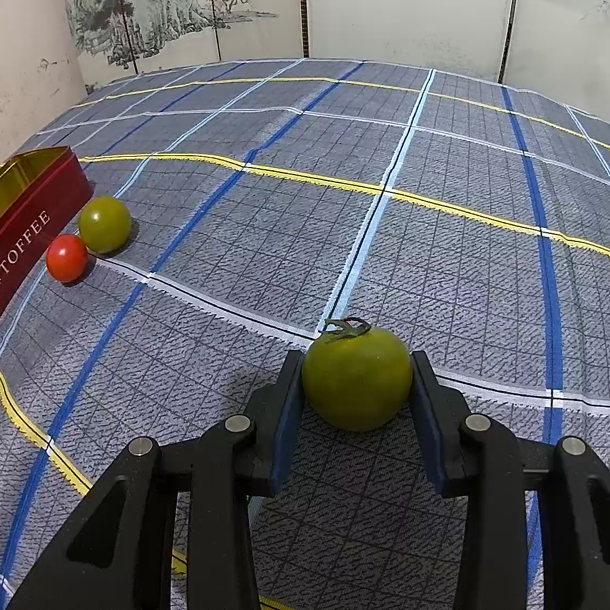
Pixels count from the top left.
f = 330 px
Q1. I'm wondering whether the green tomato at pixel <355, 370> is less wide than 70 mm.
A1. yes

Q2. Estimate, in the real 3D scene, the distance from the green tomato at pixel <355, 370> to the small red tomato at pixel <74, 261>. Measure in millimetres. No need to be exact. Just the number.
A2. 179

